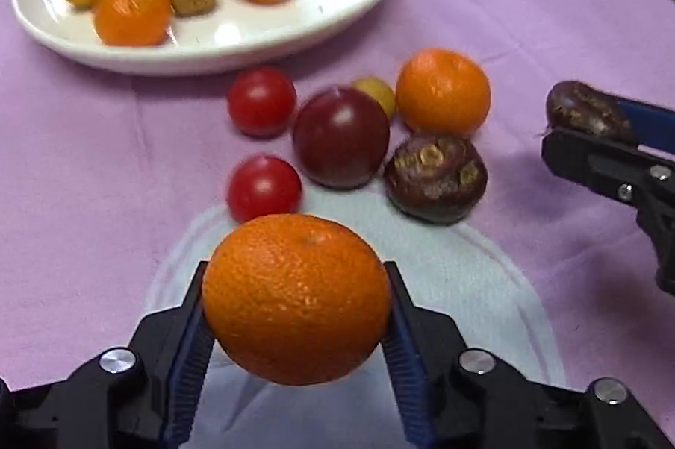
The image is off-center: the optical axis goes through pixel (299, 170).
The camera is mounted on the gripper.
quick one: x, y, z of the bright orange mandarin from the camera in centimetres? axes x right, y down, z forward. (6.6, -3.1, 19.4)
